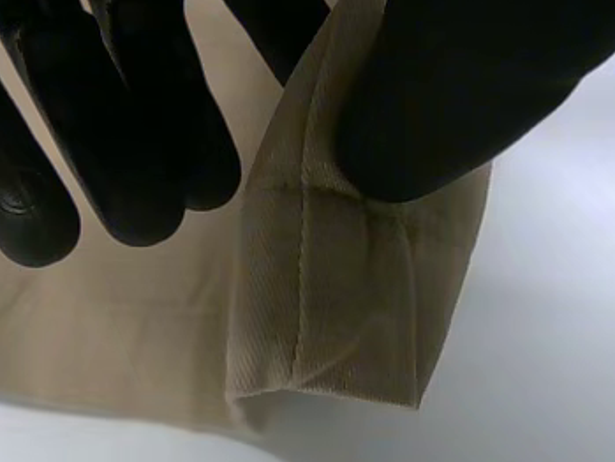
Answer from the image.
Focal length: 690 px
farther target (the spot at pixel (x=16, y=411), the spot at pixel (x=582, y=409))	the spot at pixel (x=16, y=411)
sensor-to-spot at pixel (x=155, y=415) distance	22.3 cm
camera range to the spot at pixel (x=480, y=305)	21.8 cm
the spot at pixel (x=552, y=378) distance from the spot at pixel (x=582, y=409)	1.1 cm
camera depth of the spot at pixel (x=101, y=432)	21.9 cm
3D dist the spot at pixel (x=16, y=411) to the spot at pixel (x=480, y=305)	16.1 cm
